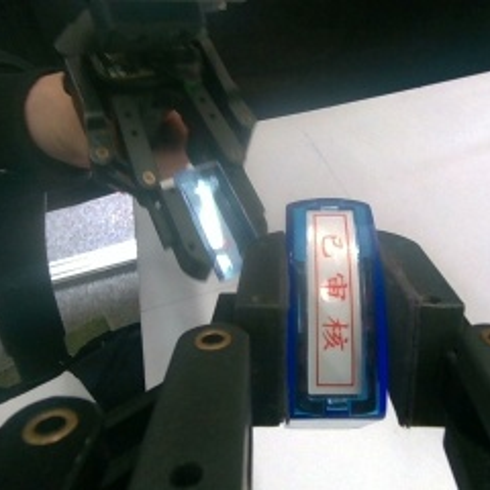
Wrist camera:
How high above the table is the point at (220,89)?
About 17 cm
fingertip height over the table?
About 18 cm
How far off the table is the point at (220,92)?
About 16 cm
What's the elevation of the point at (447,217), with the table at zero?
About 0 cm
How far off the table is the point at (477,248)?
About 0 cm
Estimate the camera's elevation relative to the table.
About 26 cm
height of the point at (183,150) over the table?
About 14 cm
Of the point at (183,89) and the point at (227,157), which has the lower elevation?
The point at (227,157)
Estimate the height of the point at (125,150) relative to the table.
About 16 cm
